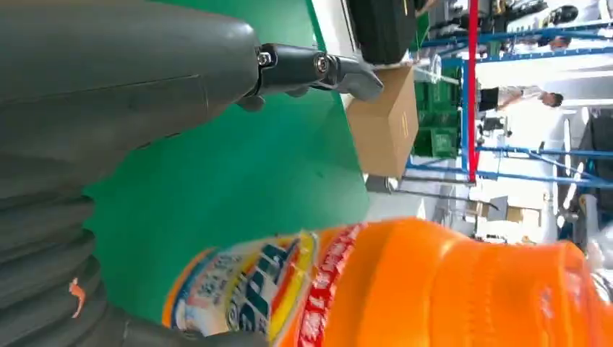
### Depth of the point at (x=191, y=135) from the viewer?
Roughly 40.2 cm

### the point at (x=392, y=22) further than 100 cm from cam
No

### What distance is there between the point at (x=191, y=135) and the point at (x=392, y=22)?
Roughly 57.3 cm

